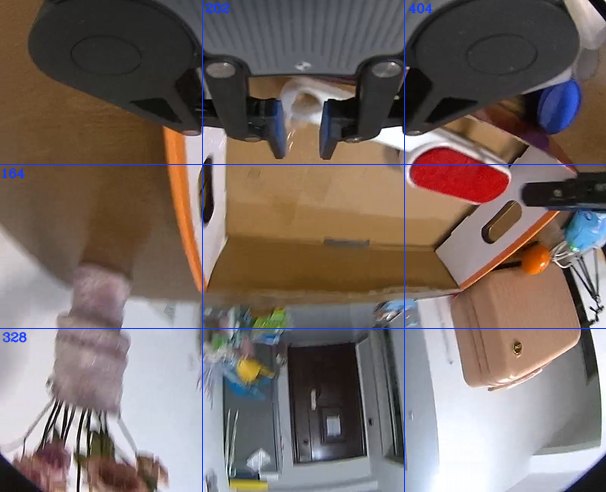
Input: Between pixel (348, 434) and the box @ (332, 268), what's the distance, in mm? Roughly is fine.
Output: 4598 millimetres
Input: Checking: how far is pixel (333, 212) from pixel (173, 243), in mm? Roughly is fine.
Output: 194 millimetres
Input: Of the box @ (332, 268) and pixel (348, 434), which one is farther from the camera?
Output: Pixel (348, 434)
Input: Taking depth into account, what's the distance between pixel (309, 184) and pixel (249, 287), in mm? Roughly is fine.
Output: 117 millimetres
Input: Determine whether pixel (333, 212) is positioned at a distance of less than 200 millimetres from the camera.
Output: No
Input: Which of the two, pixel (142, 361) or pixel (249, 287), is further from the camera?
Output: Pixel (142, 361)
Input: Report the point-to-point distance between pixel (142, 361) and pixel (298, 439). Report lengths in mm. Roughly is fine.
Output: 3785 millimetres
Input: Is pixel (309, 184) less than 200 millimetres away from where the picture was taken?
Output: No
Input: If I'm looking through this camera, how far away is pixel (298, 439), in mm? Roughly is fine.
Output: 3325 millimetres
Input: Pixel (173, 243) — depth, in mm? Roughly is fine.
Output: 317 millimetres
